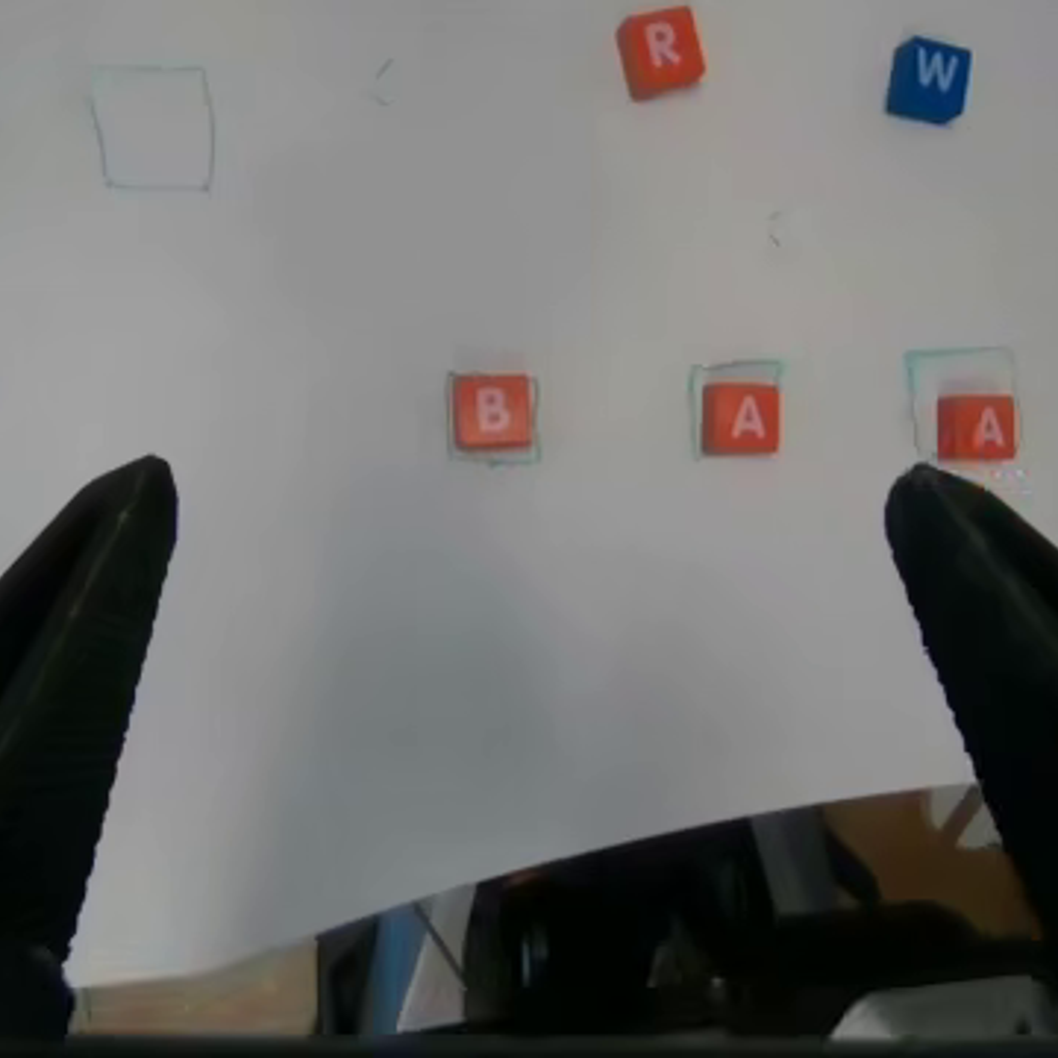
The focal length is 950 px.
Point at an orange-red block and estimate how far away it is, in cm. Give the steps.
Pixel: (980, 412)
Endpoints: (938, 427), (1015, 427)
Span in the image = 1015 - 938 = 77 px
Physical span: about 3.5 cm
Depth = focal length * physical span / span in the image = 950 * 3.5 / 77 = 43.2 cm
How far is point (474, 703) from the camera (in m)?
0.41
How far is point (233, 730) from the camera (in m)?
0.39
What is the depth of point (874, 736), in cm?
44.6
